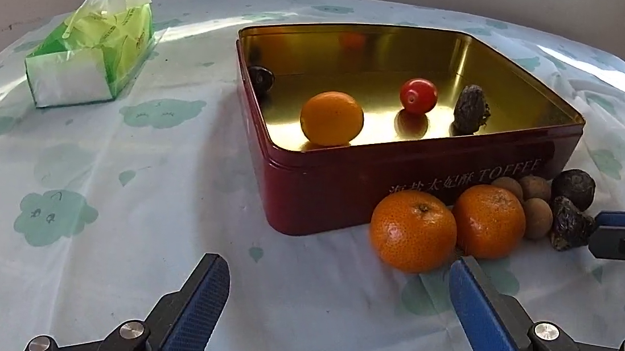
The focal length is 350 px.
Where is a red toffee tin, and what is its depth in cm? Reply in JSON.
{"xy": [365, 190], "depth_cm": 16.8}
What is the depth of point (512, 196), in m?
0.171
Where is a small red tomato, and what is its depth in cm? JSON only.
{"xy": [418, 96], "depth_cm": 26.8}
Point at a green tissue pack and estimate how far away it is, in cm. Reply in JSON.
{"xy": [92, 59], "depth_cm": 22.5}
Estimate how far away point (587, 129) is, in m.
0.312
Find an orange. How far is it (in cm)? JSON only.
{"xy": [332, 117], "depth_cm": 21.9}
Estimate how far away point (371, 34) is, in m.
0.310
